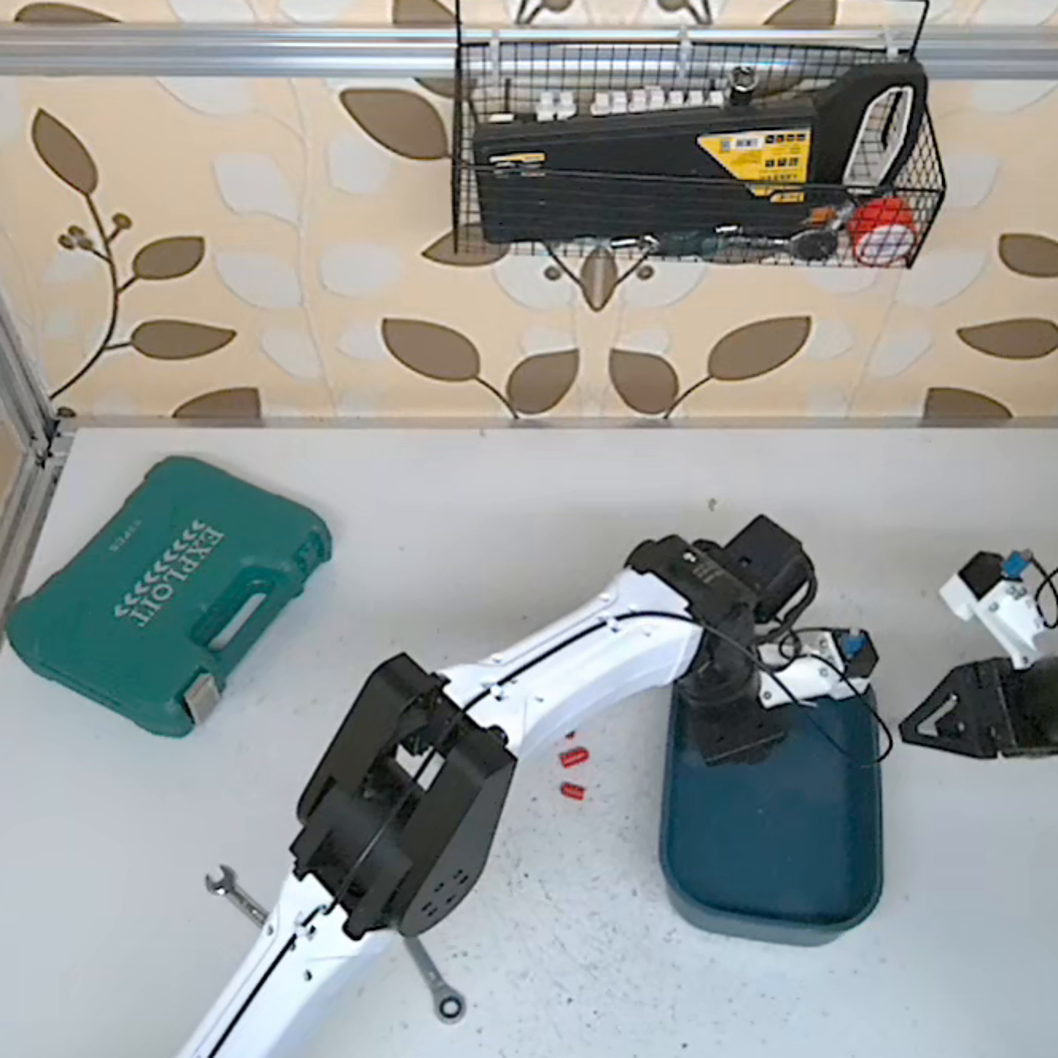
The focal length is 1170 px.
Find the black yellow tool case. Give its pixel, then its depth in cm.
(618, 178), 84.8 cm
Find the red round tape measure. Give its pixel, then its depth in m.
(883, 231), 0.881 m
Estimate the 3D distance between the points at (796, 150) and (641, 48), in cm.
17.1
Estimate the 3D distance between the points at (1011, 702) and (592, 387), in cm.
57.4
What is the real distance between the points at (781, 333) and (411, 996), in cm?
71.9
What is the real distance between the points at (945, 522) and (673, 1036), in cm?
60.5
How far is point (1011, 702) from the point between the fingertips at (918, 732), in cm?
10.6
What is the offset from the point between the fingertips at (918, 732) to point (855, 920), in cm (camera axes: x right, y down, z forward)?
-6.6, 12.4, -6.1
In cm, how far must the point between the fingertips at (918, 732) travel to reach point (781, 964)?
20.4
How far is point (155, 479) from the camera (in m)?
1.13
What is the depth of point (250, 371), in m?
1.21
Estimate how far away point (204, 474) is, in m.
1.15
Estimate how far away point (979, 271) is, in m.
1.12
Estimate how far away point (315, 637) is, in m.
1.08
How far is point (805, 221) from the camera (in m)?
0.89
